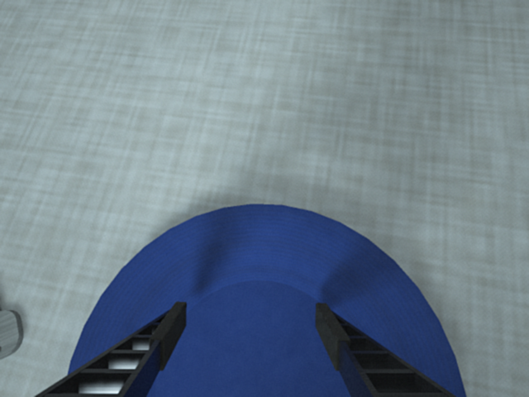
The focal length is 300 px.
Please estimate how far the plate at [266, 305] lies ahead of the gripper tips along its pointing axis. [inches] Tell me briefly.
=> 0.4 inches along the approach axis.
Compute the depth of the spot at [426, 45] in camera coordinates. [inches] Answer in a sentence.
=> Its depth is about 8.2 inches.
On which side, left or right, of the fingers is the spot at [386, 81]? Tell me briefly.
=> Right, I think.
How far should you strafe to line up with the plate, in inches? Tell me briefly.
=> About 0.3 inches to the right, I think.
